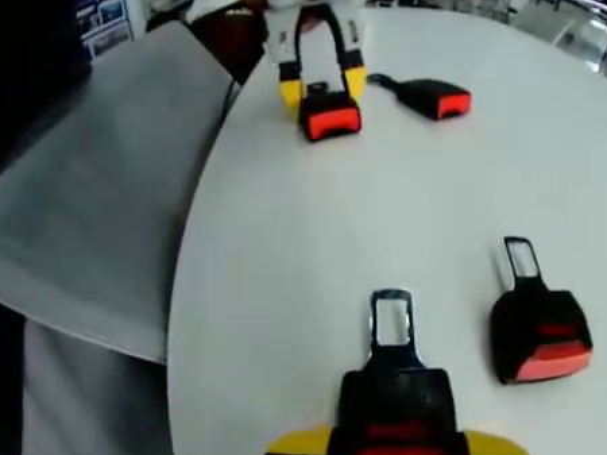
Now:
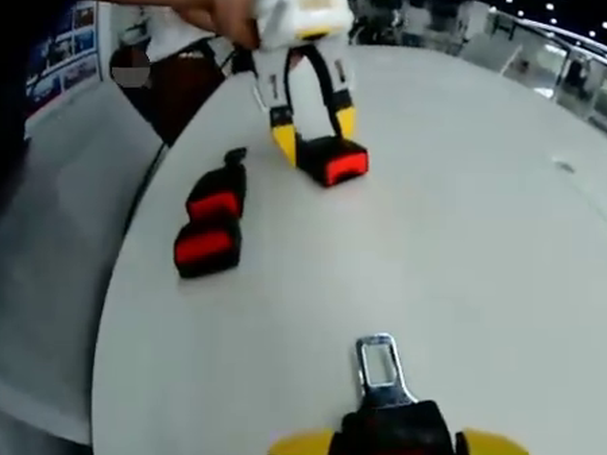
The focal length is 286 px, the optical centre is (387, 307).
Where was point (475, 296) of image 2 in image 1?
[567, 221]
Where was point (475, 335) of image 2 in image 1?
[572, 251]
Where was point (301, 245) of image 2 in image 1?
[413, 160]
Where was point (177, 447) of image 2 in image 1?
[287, 343]
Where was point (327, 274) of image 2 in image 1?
[443, 186]
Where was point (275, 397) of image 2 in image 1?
[408, 285]
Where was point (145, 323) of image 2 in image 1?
[241, 224]
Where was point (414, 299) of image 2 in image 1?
[522, 214]
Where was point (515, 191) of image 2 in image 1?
[584, 146]
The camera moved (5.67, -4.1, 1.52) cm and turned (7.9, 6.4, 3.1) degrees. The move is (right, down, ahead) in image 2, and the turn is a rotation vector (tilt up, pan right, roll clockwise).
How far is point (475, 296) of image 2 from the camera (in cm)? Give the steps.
Match in image 1: (567, 221)
Lens distortion: too large to triangulate
Estimated depth ≈ 19.7 cm
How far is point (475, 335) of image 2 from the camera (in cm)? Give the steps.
Match in image 1: (572, 251)
Lens distortion: too large to triangulate
Estimated depth ≈ 18.0 cm
